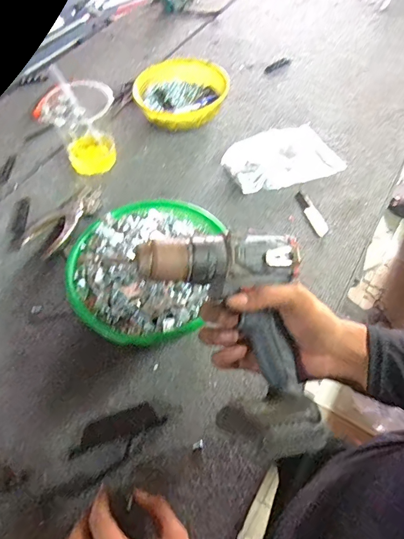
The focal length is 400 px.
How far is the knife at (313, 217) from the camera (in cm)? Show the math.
Edge pixels: (297, 192), (325, 235)
Physical size parallel to the image plane ≈ 8.9 cm
Size in pixels = √((325 - 297)² + (235 - 192)²) = 51 px
Depth = focal length · physical size / size in pixels = 400 · 8.9 / 51 = 69.8 cm
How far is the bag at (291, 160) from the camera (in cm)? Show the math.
Edge pixels: (220, 162), (346, 167)
Physical size parallel to the image plane ≈ 24.0 cm
Size in pixels = √((346 - 220)² + (167 - 162)²) = 126 px
Depth = focal length · physical size / size in pixels = 400 · 24.0 / 126 = 76.2 cm
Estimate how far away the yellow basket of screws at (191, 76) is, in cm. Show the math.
Edge pixels: (132, 90), (229, 90)
Physical size parallel to the image plane ≈ 20.0 cm
Size in pixels = 229 - 132 = 97 px
Depth = focal length · physical size / size in pixels = 400 · 20.0 / 97 = 82.5 cm
